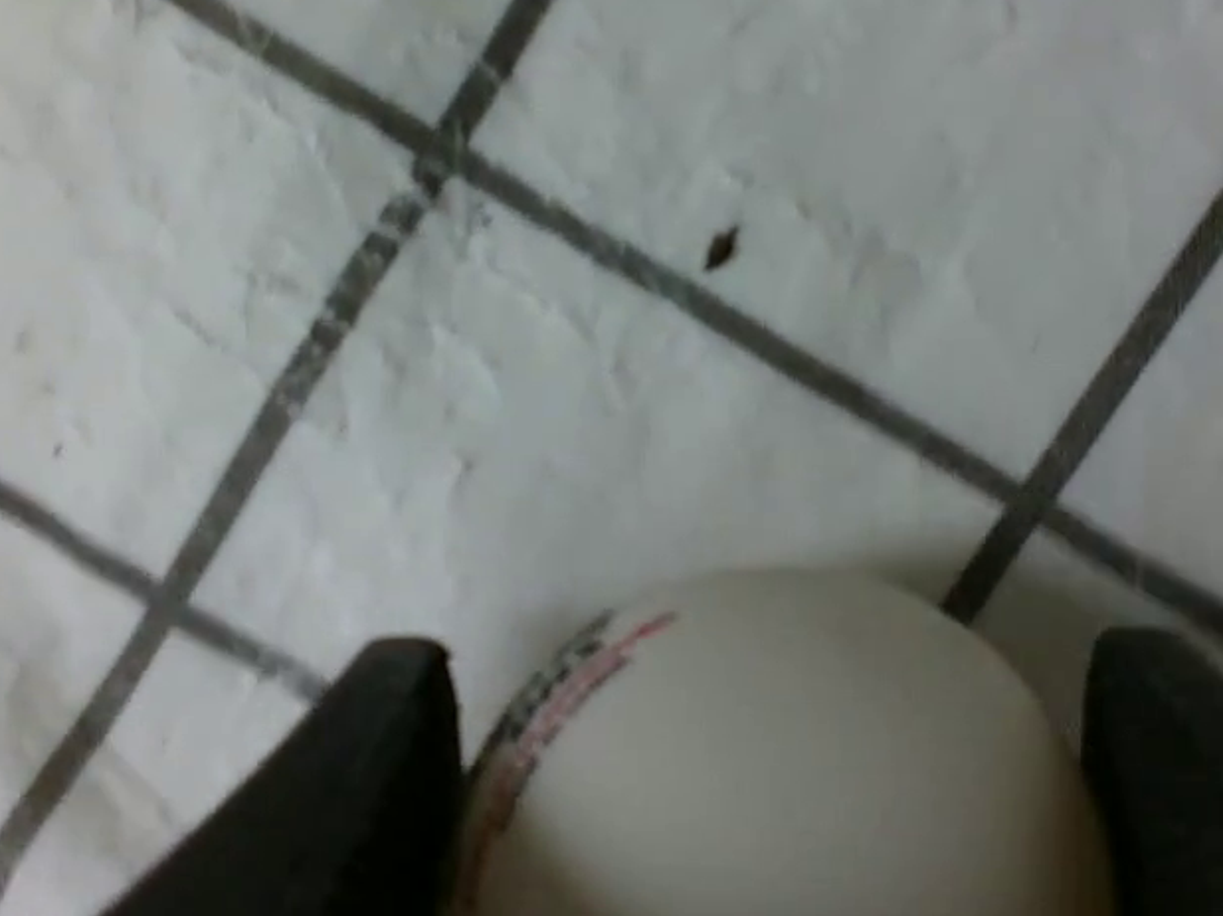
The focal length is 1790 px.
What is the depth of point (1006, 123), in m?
0.121
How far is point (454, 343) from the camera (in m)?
0.126
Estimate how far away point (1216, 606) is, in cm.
12.3
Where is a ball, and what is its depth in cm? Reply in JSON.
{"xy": [778, 802], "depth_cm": 9.2}
